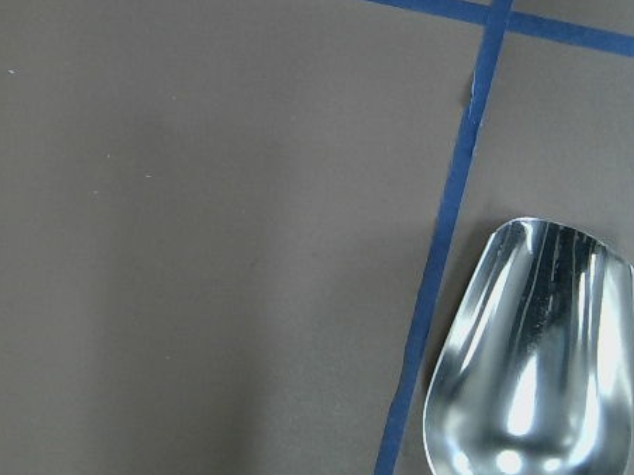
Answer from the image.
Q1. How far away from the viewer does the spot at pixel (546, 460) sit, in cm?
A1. About 32.2 cm.

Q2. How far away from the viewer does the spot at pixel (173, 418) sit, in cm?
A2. About 34.9 cm.

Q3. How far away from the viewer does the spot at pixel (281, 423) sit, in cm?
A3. About 34.8 cm.

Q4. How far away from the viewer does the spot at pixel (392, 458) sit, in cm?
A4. About 34.9 cm.

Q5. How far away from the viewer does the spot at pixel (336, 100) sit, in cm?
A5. About 33.2 cm.

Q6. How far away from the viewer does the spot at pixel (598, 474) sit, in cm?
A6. About 31.6 cm.

